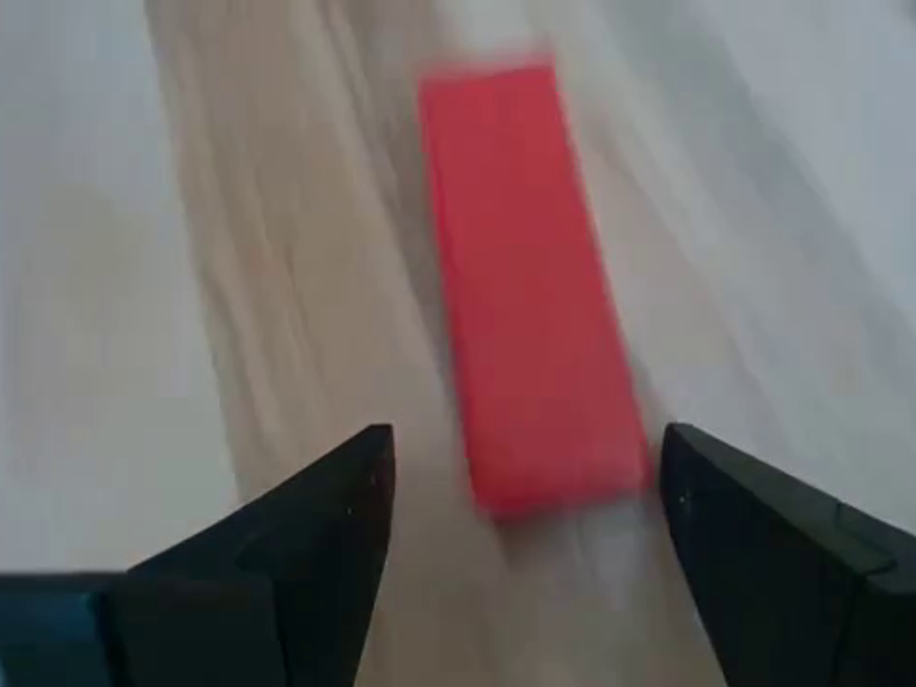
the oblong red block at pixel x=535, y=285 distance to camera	11.7 centimetres.
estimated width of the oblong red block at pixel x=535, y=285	3.1 centimetres.
